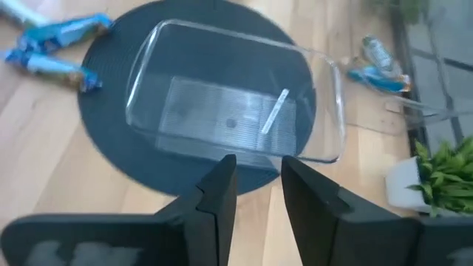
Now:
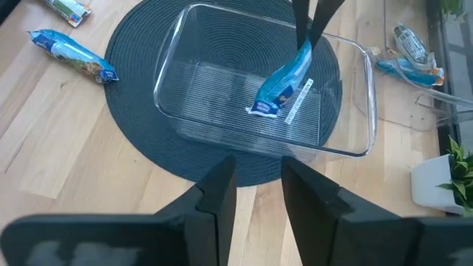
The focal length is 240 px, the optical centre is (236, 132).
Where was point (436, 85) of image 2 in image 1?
[403, 91]
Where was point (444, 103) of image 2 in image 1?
[411, 108]
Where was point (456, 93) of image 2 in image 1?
[421, 98]
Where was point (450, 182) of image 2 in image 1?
[418, 183]
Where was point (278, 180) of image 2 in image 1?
[258, 190]
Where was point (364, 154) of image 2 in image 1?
[335, 160]
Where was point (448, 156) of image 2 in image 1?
[415, 158]
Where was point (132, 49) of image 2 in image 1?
[108, 65]
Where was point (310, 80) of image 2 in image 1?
[285, 91]
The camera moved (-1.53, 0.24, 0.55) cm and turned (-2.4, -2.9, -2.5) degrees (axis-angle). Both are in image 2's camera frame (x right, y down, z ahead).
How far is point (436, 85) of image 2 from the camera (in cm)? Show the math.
In image 1: (403, 91)
Lens distortion: small
With the camera's turn undone = (403, 91) rotated by (2.4, 2.9, 2.5) degrees = (425, 87)
Disparity in x = 425 - 436 = -11 px
Pixels from centre = 425 - 236 = 189 px
Depth = (focal length * move right - pixels from centre * move ahead) / disparity = (240 * (-1.53) - 189 * 0.55) / (-11) = (-367.2 - 103.95) / (-11) = -471.15 / (-11) = 42.8 cm
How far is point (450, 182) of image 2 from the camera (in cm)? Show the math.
In image 1: (418, 183)
Lens distortion: small
With the camera's turn undone = (418, 183) rotated by (2.4, 2.9, 2.5) degrees = (434, 183)
Disparity in x = 434 - 450 = -16 px
Pixels from centre = 434 - 236 = 198 px
Depth = (focal length * move right - pixels from centre * move ahead) / disparity = (240 * (-1.53) - 198 * 0.55) / (-16) = (-367.2 - 108.9) / (-16) = -476.1 / (-16) = 29.8 cm
